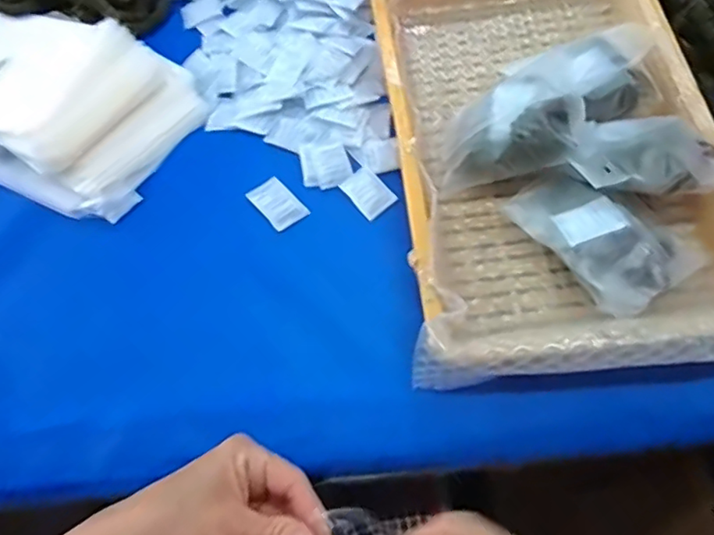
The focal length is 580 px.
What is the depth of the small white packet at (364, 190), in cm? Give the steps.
Edges: (352, 174), (384, 211)
Physical span ≈ 4.4 cm
Span in the image = √((384 - 352)² + (211 - 174)²) = 49 px
Distance = focal length × physical span / span in the image = 580 × 4.4 / 49 = 52.1 cm
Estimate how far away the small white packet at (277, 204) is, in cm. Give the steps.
Edges: (261, 184), (295, 223)
Physical span ≈ 4.6 cm
Span in the image = √((295 - 261)² + (223 - 184)²) = 52 px
Distance = focal length × physical span / span in the image = 580 × 4.6 / 52 = 51.3 cm
